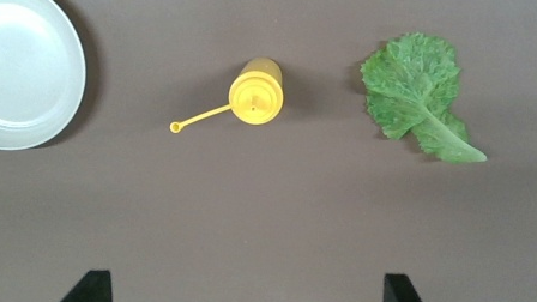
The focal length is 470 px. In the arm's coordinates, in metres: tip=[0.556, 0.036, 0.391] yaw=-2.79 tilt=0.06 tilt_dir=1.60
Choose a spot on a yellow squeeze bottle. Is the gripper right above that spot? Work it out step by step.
Yellow squeeze bottle: at (257, 96)
Spot straight below the gripper: (276, 107)
Offset right in the picture ≈ -0.013 m
Offset up in the picture ≈ 0.035 m
Picture right, in the arm's axes = (cos(yaw), sin(yaw)) = (cos(-2.79), sin(-2.79)) = (-0.939, -0.344)
Picture up, in the arm's axes = (-sin(yaw), cos(yaw)) = (0.344, -0.939)
Move = offset right × picture right + offset up × picture up = -0.013 × (-0.939, -0.344) + 0.035 × (0.344, -0.939) = (0.024, -0.028) m
New position = tip + move = (0.556, 0.036) + (0.024, -0.028) = (0.580, 0.008) m
Length of the move = √(0.024² + (-0.028)²) = 0.037 m
Lined up (within 0.02 m)? 0.037 ≥ 0.02, so no
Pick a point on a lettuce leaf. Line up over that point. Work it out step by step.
Lettuce leaf: at (411, 74)
Spot straight below the gripper: (276, 107)
Offset right in the picture ≈ 0.153 m
Offset up in the picture ≈ 0.040 m
Picture right, in the arm's axes = (cos(yaw), sin(yaw)) = (cos(-2.79), sin(-2.79)) = (-0.939, -0.344)
Picture up, in the arm's axes = (-sin(yaw), cos(yaw)) = (0.344, -0.939)
Move = offset right × picture right + offset up × picture up = 0.153 × (-0.939, -0.344) + 0.040 × (0.344, -0.939) = (-0.130, -0.090) m
New position = tip + move = (0.556, 0.036) + (-0.130, -0.090) = (0.426, -0.054) m
Length of the move = √((-0.130)² + (-0.090)²) = 0.158 m
Lined up before the move (within 0.02 m)? 0.158 ≥ 0.02, so no
